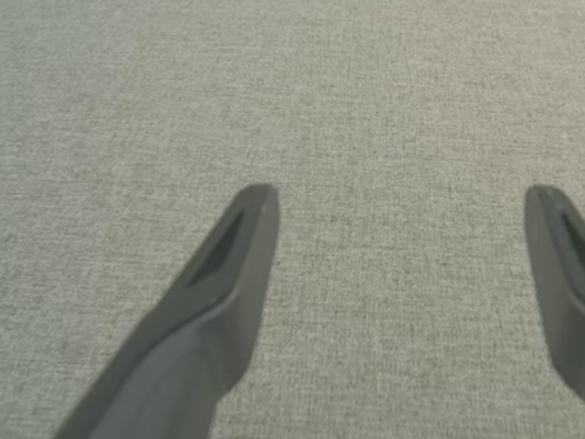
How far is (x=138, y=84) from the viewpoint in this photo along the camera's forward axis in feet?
0.911

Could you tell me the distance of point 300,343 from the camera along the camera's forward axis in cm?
18.3

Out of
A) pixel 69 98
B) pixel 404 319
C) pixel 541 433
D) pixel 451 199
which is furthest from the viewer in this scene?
pixel 69 98

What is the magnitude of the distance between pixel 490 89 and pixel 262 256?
199mm

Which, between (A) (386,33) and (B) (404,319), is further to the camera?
(A) (386,33)

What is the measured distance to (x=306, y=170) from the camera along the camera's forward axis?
0.230 m

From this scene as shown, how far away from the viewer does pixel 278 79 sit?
0.896ft

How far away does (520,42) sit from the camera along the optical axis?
0.286 meters

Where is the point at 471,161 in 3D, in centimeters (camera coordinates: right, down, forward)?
(6.8, -2.2, 22.7)

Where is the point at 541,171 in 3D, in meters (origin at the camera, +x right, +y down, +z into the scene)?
(0.093, -0.018, 0.221)

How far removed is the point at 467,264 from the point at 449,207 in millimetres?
25

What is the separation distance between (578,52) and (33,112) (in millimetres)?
246

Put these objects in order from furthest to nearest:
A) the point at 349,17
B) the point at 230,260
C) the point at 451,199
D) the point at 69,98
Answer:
the point at 349,17 > the point at 69,98 > the point at 451,199 > the point at 230,260

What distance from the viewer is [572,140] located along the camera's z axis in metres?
0.232

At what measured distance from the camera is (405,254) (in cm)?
20.0

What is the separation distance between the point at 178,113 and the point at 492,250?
0.455ft

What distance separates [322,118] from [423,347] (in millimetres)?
109

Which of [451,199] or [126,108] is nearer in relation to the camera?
[451,199]

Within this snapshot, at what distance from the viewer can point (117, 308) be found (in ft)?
0.644

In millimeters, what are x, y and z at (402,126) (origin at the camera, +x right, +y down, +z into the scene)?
(45, -38, 244)

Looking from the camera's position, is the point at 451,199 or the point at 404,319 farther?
the point at 451,199

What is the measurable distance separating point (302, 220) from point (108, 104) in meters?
0.108

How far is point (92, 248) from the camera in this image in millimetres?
213
